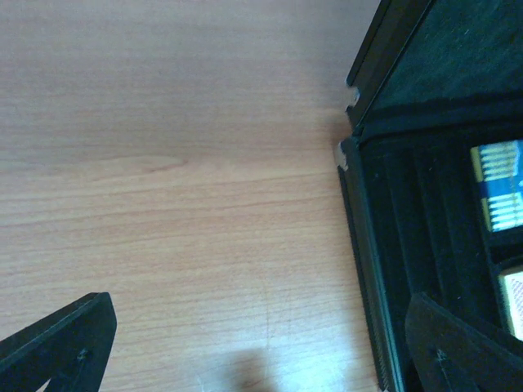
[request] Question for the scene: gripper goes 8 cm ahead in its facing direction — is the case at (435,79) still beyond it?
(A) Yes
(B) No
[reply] A
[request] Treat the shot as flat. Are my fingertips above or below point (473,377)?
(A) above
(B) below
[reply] A
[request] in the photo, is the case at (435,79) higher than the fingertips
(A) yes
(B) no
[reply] A
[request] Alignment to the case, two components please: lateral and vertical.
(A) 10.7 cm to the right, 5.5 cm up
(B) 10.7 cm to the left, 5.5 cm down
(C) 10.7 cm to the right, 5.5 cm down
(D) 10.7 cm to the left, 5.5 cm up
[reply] A
